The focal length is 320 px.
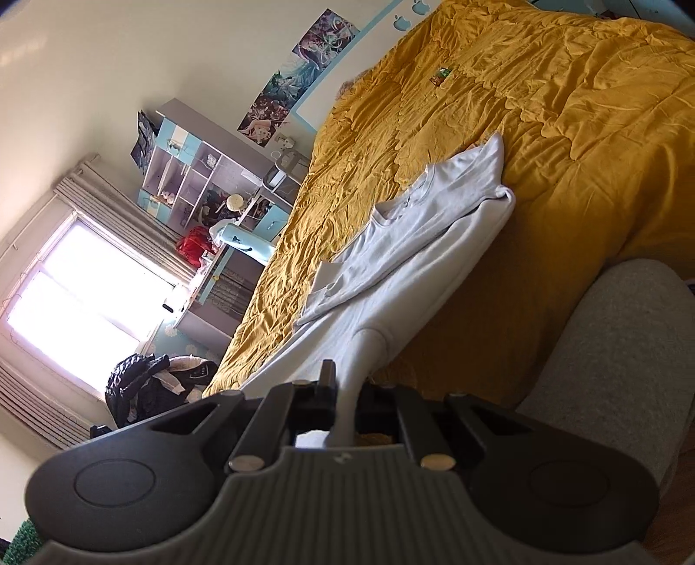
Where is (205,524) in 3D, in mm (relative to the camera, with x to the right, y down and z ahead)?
(-22, 37, 38)

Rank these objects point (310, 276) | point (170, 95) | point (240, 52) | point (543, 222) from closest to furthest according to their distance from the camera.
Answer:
1. point (543, 222)
2. point (310, 276)
3. point (240, 52)
4. point (170, 95)

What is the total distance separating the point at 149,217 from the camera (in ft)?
9.214

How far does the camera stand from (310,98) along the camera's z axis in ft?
6.682

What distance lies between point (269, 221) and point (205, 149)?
82.5 centimetres

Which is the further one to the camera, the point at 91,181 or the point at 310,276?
the point at 91,181

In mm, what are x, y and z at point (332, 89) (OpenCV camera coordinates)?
(-78, -1410, 1951)

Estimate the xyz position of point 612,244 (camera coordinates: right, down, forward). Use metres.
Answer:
(0.231, -0.041, 0.207)

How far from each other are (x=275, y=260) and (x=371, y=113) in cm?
98.6

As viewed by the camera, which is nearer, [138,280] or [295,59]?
[295,59]

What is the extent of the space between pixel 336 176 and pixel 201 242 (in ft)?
6.169

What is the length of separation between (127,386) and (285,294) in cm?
180.4

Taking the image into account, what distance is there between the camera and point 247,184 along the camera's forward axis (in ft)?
8.258

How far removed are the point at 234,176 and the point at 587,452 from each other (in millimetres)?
2842

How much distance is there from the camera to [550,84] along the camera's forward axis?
1.393ft

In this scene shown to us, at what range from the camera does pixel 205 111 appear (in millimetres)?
2227

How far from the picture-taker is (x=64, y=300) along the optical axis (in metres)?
2.166

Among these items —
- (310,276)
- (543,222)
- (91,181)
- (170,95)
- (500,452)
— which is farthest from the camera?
(91,181)

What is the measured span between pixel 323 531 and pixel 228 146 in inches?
107.33

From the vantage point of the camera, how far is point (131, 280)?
8.801 feet

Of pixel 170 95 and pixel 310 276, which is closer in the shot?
pixel 310 276

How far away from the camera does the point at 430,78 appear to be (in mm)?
1246

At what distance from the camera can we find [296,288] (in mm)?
946
